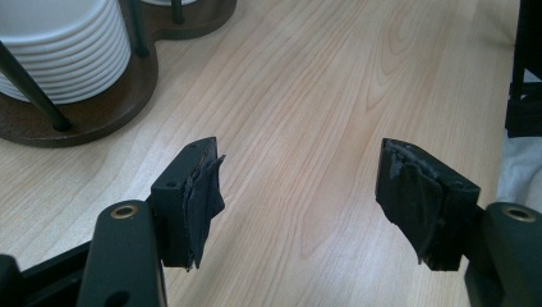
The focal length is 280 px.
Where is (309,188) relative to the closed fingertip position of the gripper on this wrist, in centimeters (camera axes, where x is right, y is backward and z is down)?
(1.6, -7.3, 2.1)

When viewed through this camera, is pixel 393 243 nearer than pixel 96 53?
No

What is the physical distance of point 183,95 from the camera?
185mm

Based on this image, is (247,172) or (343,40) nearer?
(247,172)

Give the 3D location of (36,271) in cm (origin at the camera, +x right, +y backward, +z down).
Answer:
(-4.8, -5.6, 2.4)

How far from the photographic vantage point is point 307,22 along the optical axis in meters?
0.243

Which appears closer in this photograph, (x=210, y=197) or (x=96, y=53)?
(x=210, y=197)

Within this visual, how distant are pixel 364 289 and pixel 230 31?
20.5 cm

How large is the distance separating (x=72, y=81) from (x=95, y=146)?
38 millimetres

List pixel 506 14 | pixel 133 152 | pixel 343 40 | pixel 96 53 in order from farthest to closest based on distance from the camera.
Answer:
pixel 506 14
pixel 343 40
pixel 133 152
pixel 96 53

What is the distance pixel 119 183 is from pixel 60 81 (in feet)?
0.193

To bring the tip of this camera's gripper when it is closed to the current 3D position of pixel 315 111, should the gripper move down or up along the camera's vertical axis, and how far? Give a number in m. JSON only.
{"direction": "up", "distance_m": 0.033}

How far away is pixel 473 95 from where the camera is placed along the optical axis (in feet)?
0.872

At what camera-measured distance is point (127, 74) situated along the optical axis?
0.168m

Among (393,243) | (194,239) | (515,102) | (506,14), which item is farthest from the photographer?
(506,14)

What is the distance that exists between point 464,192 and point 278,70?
17.1 centimetres

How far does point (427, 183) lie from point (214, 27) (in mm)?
190

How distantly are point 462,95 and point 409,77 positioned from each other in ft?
0.190

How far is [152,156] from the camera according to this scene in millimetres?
165

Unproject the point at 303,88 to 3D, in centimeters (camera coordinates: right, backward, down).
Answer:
(2.5, -21.4, -5.0)

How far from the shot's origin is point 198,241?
0.080 m

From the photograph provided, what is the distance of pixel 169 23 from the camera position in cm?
19.1

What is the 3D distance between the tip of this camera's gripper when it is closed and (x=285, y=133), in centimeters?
8.5

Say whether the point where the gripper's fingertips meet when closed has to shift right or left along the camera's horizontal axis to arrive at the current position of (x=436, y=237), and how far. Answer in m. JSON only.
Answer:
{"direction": "right", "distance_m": 0.032}

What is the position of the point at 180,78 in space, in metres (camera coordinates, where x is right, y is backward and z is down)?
(-0.062, -0.190, -0.051)

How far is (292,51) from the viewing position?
8.86 inches

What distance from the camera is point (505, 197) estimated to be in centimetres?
23.0
